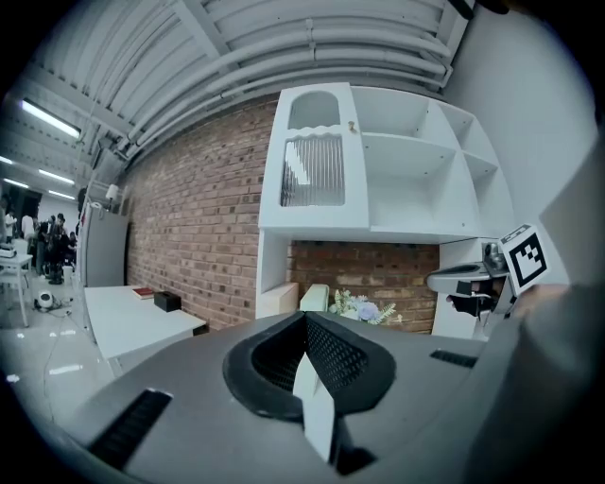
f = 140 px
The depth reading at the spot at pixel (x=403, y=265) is 59 centimetres.
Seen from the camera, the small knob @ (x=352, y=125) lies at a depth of 36 centimetres.
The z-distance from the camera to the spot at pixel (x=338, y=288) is 64 centimetres.
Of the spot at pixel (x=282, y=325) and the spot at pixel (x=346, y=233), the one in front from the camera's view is the spot at pixel (x=282, y=325).
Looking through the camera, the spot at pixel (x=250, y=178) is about 80 centimetres away.
